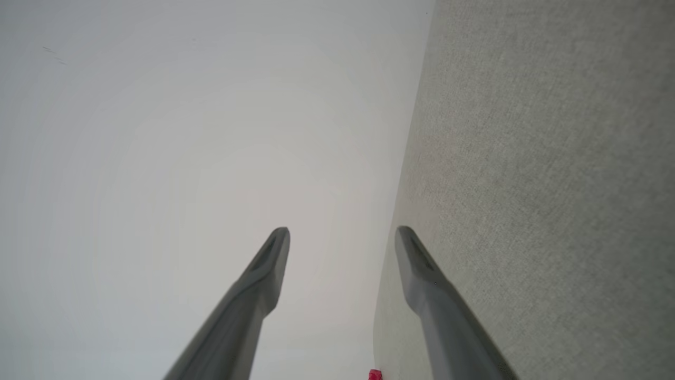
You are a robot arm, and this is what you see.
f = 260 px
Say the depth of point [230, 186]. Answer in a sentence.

Point [230, 186] has a depth from the camera of 0.53 meters.

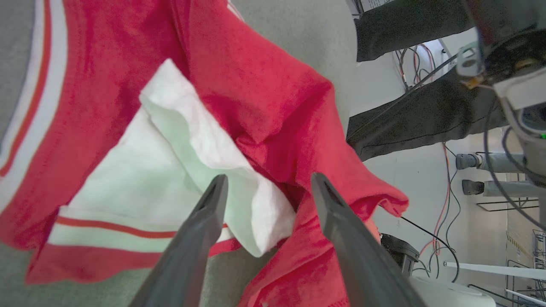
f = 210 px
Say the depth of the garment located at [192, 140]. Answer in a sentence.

The garment located at [192, 140] has a depth from the camera of 0.12 meters.

